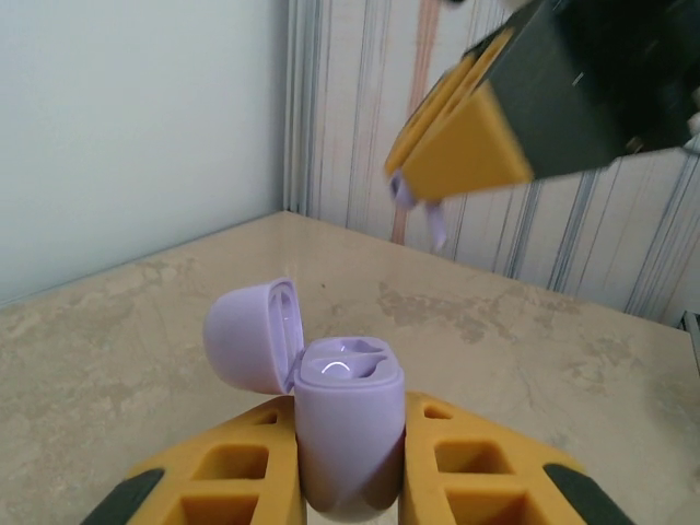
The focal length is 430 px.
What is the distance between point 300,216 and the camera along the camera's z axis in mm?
876

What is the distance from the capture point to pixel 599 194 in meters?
0.638

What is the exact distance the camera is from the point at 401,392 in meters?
0.074

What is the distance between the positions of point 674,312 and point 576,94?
659 millimetres

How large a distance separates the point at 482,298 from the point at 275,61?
62.5 cm

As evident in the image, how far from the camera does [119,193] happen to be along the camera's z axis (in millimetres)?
678

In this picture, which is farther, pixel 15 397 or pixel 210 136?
pixel 210 136

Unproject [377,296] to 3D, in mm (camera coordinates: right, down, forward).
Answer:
(45, 51, 592)

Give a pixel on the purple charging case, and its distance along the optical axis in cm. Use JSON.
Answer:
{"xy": [348, 421], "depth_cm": 6.9}

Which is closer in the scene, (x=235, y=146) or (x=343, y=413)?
(x=343, y=413)

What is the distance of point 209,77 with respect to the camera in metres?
0.747

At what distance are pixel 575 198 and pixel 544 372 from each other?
0.322 metres

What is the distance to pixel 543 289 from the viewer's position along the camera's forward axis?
0.652 meters

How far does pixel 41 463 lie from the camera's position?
0.317m

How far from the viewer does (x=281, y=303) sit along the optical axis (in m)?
0.088

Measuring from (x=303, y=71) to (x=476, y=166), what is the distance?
792 mm

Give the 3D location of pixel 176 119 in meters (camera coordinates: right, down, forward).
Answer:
(-0.287, -0.238, 0.721)

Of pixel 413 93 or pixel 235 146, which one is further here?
pixel 235 146

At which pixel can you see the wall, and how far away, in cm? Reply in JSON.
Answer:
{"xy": [131, 131], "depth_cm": 66.2}
